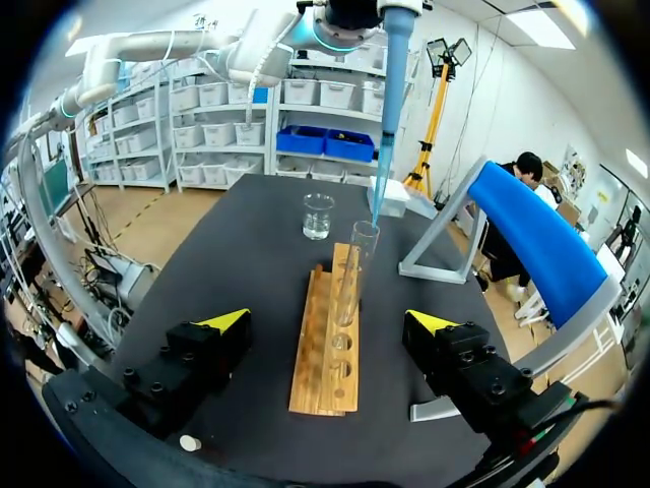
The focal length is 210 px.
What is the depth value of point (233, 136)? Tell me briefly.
Point (233, 136) has a depth from the camera of 6.0 ft.
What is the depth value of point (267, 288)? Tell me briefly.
Point (267, 288) has a depth from the camera of 1.2 ft.
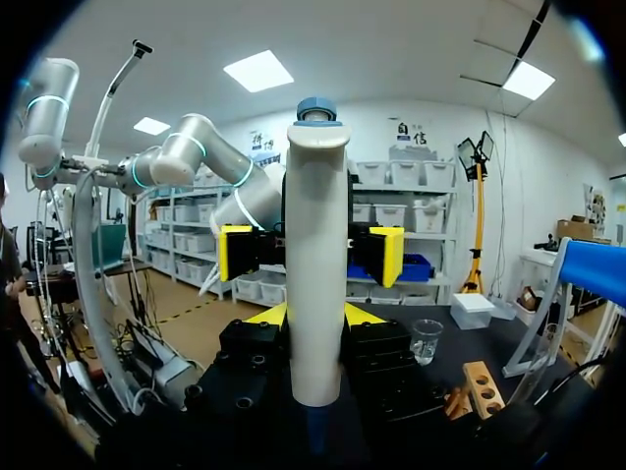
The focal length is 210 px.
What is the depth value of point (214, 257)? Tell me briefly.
Point (214, 257) has a depth from the camera of 8.0 ft.
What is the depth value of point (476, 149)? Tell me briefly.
Point (476, 149) has a depth from the camera of 3.9 ft.
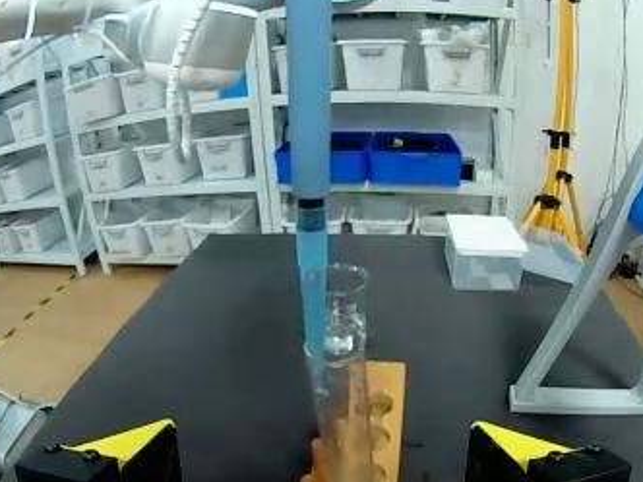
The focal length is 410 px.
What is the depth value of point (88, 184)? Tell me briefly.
Point (88, 184) has a depth from the camera of 7.0 ft.
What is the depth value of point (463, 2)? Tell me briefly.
Point (463, 2) has a depth from the camera of 4.9 ft.
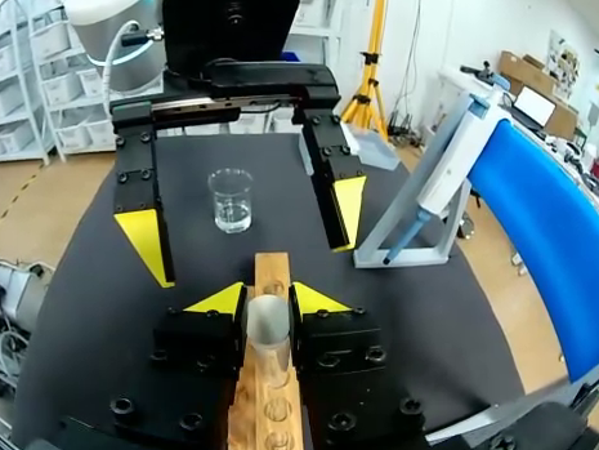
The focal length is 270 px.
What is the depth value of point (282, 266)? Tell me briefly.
Point (282, 266) has a depth from the camera of 0.9 ft.
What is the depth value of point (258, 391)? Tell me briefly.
Point (258, 391) has a depth from the camera of 0.6 ft.
